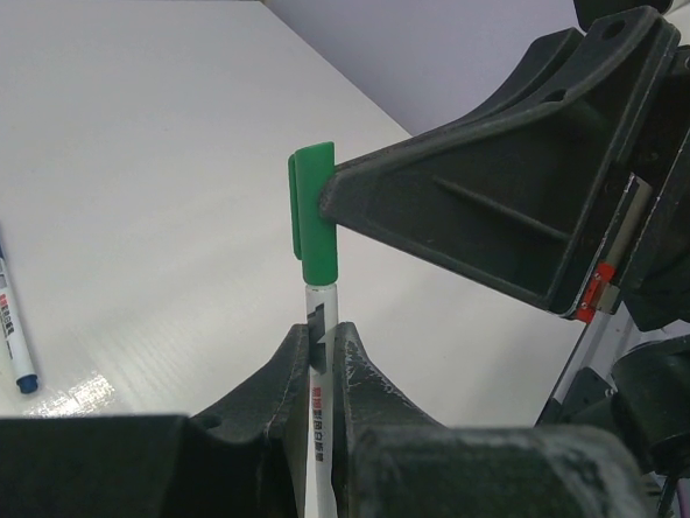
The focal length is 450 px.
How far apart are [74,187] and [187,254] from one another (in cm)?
10.9

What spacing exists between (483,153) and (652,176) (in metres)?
0.057

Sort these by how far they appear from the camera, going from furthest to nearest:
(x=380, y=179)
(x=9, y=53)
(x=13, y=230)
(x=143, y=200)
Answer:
(x=9, y=53) > (x=143, y=200) > (x=13, y=230) > (x=380, y=179)

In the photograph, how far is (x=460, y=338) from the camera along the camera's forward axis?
0.446 m

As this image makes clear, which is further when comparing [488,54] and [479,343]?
[488,54]

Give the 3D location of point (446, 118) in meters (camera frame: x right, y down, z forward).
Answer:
(0.153, -0.211, 0.676)

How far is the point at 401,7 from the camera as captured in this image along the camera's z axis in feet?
2.159

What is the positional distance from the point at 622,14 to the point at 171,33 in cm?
58.5

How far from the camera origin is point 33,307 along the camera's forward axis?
302 mm

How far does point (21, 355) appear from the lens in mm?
274

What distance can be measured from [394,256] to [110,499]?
18.03 inches

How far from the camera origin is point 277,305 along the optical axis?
15.12 inches

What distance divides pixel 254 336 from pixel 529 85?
26.9 cm

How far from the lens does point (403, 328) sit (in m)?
0.425

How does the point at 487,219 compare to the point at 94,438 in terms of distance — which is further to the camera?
the point at 487,219

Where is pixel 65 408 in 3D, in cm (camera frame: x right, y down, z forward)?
(-16.9, 9.0, 27.3)

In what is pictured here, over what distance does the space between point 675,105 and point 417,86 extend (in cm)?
58.2

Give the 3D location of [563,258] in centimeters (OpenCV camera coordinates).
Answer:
(7.0, 0.0, 14.4)

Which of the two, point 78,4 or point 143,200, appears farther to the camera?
point 78,4

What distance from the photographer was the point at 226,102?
537 mm

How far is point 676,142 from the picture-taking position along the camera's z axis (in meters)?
0.142

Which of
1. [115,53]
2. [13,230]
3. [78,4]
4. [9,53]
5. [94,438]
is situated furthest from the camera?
[78,4]

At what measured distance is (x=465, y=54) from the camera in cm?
62.6
